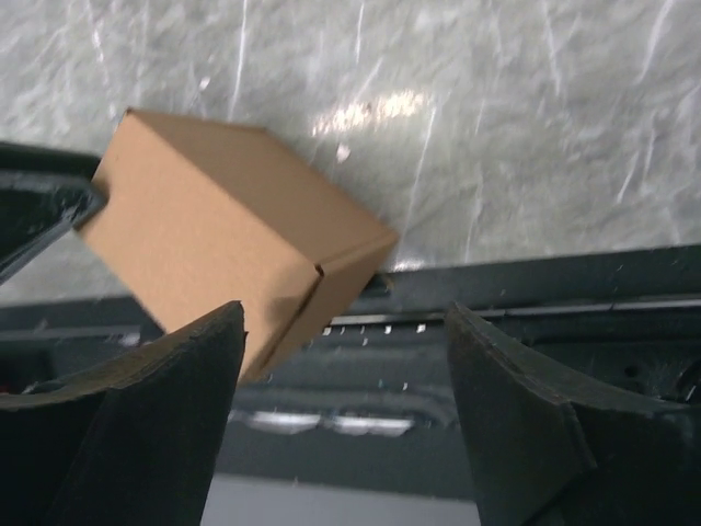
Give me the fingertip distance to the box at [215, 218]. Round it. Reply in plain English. 0.06 meters in a straight line.
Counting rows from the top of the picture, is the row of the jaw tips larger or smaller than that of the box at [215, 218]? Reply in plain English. The row number is larger for the jaw tips.
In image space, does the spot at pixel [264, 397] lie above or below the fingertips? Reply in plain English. The spot at pixel [264, 397] appears below the fingertips in the picture.
